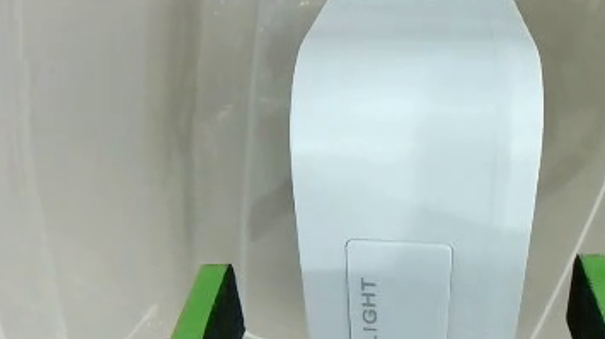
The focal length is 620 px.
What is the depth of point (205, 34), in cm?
18.3
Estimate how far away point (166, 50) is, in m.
0.185
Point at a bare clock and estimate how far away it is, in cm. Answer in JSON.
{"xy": [418, 154], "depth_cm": 10.9}
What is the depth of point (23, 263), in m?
0.232
